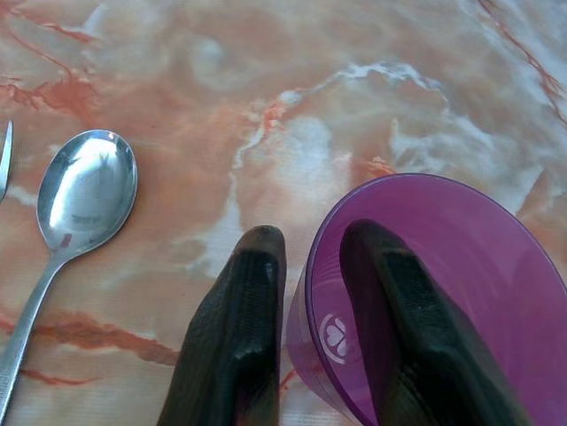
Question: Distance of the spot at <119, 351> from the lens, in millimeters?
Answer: 136 millimeters

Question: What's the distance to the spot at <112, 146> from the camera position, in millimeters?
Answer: 159 millimeters

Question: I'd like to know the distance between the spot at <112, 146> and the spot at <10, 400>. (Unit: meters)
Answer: 0.102 meters

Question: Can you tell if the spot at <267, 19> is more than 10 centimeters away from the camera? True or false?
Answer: true

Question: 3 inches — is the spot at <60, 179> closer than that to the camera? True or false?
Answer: false

